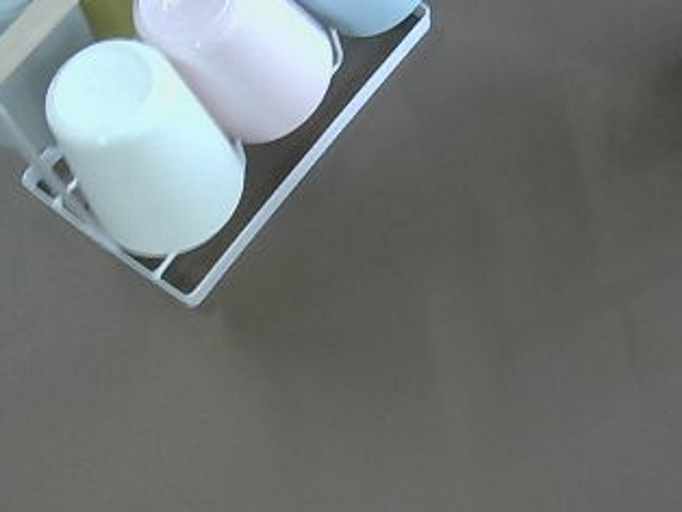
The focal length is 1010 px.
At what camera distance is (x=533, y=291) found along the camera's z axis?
1.689ft

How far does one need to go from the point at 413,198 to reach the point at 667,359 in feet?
0.503

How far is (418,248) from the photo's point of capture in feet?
1.737

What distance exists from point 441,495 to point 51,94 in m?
0.256

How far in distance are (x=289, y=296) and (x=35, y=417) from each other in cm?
14.6

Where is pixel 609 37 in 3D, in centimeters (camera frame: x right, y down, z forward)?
(14.5, -11.8, 56.0)

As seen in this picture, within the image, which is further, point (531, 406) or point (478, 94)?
point (478, 94)

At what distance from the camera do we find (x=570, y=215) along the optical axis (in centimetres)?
52.7

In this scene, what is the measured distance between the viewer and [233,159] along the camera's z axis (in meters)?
0.444

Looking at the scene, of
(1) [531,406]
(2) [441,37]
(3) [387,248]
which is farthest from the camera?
(2) [441,37]

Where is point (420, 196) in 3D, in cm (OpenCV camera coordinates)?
(4.2, -3.1, 54.0)

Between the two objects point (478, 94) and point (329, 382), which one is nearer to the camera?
point (329, 382)

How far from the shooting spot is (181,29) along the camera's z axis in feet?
1.340

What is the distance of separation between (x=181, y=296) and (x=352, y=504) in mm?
142

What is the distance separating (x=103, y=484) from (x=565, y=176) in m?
0.287

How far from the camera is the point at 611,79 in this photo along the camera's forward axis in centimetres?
55.2

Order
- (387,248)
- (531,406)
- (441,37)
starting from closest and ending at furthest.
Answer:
1. (531,406)
2. (387,248)
3. (441,37)

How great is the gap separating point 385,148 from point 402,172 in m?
0.017

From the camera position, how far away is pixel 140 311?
1.748ft

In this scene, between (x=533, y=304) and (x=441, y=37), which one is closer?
(x=533, y=304)

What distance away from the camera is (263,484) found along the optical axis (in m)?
0.494

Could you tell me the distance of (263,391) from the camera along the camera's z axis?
51.1cm

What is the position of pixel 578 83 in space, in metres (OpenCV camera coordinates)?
(0.128, -0.092, 0.553)
